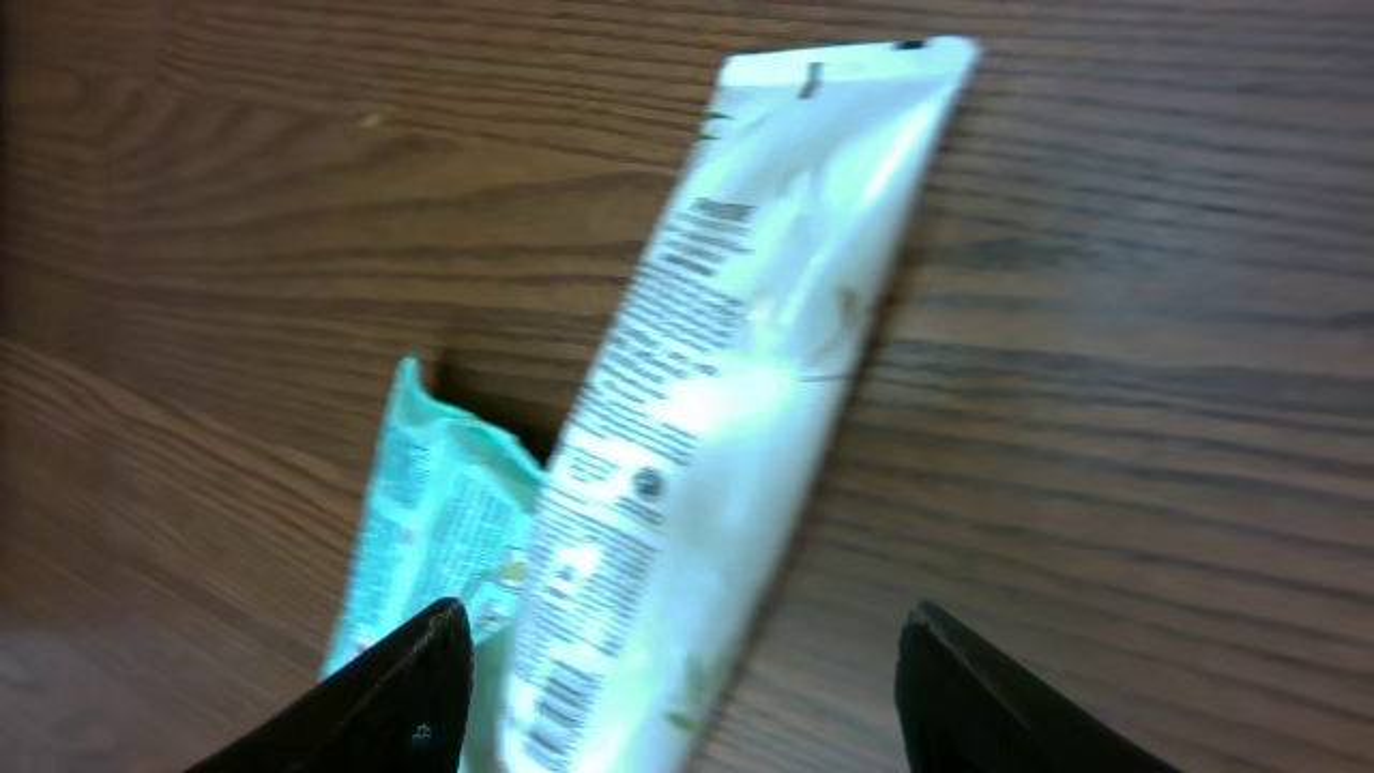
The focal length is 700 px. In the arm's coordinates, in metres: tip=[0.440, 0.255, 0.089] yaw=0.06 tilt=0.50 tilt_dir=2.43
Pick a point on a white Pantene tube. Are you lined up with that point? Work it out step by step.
White Pantene tube: at (698, 426)
Spot straight below the gripper: (784, 519)
Gap right in the image ≈ -0.017 m
Gap up in the image ≈ 0.021 m
Image right, in the arm's axes = (cos(yaw), sin(yaw)) = (cos(0.06), sin(0.06)) = (0.998, 0.060)
Image up, in the arm's axes = (-sin(yaw), cos(yaw)) = (-0.060, 0.998)
Move = gap right × image right + gap up × image up = -0.017 × (0.998, 0.060) + 0.021 × (-0.060, 0.998) = (-0.018, 0.020) m
New position = tip + move = (0.440, 0.255) + (-0.018, 0.020) = (0.422, 0.275) m
Length of the move = √((-0.018)² + 0.020²) = 0.027 m
Lined up (within 0.02 m)? 0.027 ≥ 0.02, so no
